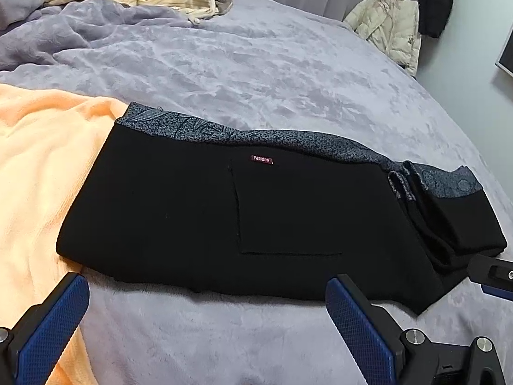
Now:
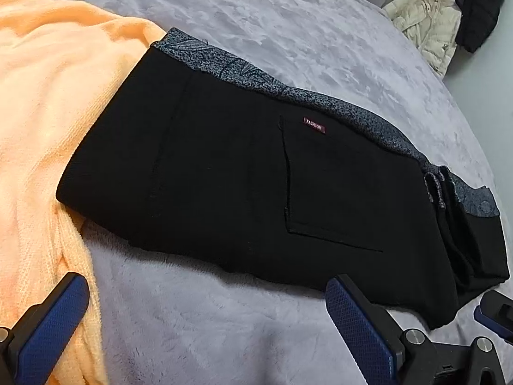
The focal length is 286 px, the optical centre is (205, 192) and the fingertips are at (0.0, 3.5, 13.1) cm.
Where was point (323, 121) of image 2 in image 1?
[271, 153]
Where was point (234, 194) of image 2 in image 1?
[191, 231]
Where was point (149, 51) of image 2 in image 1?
[114, 127]
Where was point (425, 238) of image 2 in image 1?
[392, 232]
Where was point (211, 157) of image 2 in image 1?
[170, 205]
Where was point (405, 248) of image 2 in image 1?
[369, 246]
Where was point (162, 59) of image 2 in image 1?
[125, 132]
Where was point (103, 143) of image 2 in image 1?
[86, 207]
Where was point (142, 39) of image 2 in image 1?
[110, 115]
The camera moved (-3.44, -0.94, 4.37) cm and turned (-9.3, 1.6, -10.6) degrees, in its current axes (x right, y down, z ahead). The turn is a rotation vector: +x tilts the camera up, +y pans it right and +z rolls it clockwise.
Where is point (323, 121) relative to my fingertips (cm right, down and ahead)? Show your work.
In image 1: (271, 153)
Lens distortion: too large to triangulate
Depth by eye ≈ 23.1 cm
Right of the camera ≈ 10.4 cm
Down from the camera ≈ -6.3 cm
From the fingertips = (right, down, depth) - fingertips = (10.4, -6.3, 23.1) - (0.0, 3.5, 13.1) = (10.4, -9.8, 10.0) cm
Between the fingers? no
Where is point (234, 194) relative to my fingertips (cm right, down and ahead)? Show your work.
In image 1: (191, 231)
Lens distortion: small
Without the rotation = (191, 231) rotated by (9.3, -1.6, 10.6) degrees = (181, 181)
Parallax in x = 181 - 234 = -53 px
Pixels from centre = 181 - 205 = -24 px
Depth = (focal length × move right - pixels from centre × move ahead) / parallax = (286 × (-3.44) - (-24) × 4.37) / (-53) = (-983.84 - (-104.88)) / (-53) = -878.96 / (-53) = 16.6 cm
Right of the camera = (x - centre x) × depth / focal length = (234 - 205) × 16.6 / 286 = 1.7 cm
Down from the camera = (y - centre y) × depth / focal length = (194 - 192) × 16.6 / 286 = 0.1 cm
From the fingertips = (right, down, depth) - fingertips = (1.7, 0.1, 16.6) - (0.0, 3.5, 13.1) = (1.7, -3.4, 3.5) cm
Between the fingers? no
